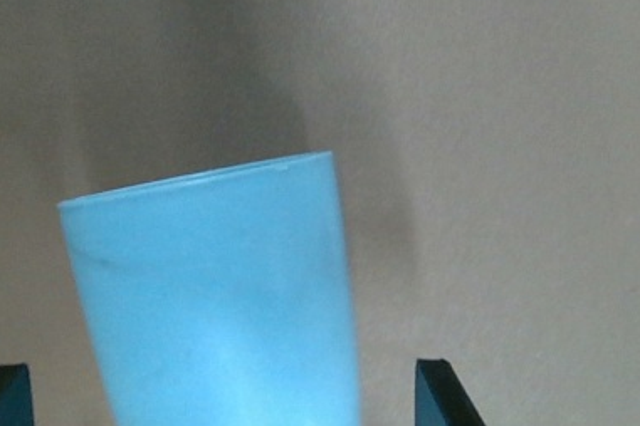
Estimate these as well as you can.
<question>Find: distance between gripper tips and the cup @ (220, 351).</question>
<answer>8 millimetres</answer>
